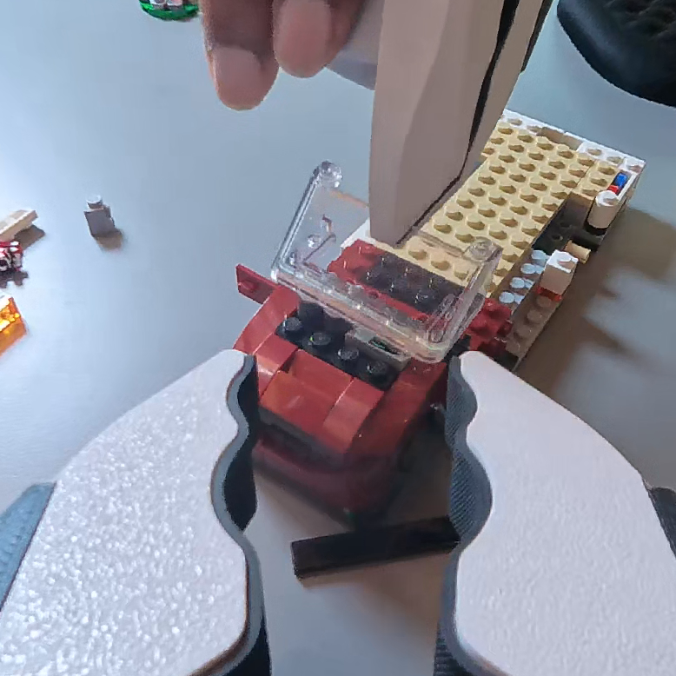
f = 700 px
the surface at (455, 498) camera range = 0.10 meters
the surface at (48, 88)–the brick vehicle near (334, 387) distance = 0.23 meters
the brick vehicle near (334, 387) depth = 0.16 meters
